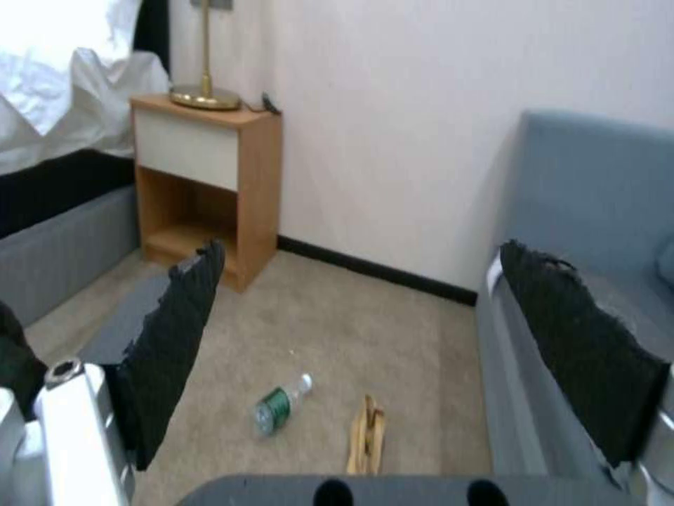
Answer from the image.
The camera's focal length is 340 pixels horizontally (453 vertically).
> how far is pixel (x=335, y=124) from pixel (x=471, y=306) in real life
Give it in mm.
746 millimeters
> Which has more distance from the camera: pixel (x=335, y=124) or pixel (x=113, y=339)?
pixel (x=335, y=124)
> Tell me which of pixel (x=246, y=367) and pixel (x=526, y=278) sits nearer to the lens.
pixel (x=526, y=278)
